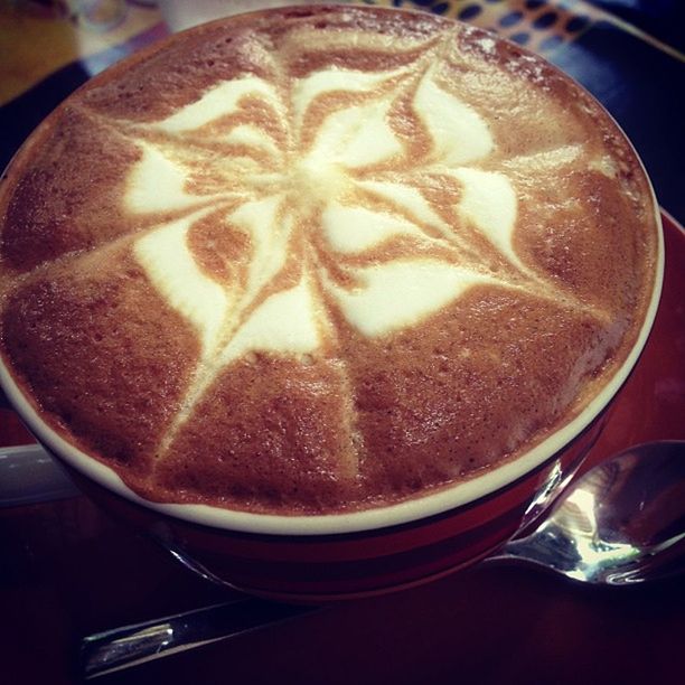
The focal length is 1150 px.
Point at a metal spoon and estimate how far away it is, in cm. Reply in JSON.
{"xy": [565, 544], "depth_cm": 23.2}
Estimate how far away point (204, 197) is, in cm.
22.2
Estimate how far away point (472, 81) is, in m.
0.238
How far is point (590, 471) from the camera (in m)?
0.240
